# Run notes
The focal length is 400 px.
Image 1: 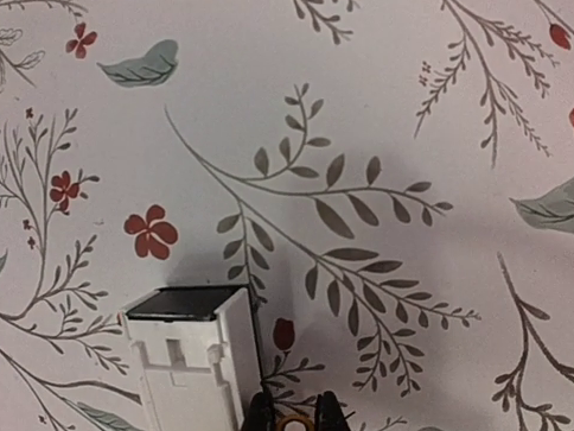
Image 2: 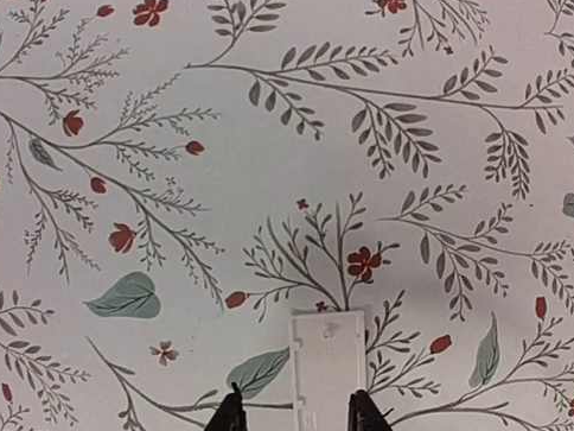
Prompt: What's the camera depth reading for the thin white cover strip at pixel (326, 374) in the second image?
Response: roughly 152 millimeters

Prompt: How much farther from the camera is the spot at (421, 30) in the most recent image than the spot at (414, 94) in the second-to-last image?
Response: 59 millimeters

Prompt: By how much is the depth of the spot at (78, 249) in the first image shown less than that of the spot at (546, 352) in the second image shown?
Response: 31 millimeters

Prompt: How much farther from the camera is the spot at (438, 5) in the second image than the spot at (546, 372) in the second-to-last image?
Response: 59 millimeters

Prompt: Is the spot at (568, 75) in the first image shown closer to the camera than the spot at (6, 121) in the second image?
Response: yes

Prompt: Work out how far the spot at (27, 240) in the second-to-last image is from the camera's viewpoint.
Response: roughly 123 millimeters

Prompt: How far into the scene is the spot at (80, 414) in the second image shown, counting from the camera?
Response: roughly 152 millimeters

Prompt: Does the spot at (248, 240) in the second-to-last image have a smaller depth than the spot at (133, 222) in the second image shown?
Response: yes

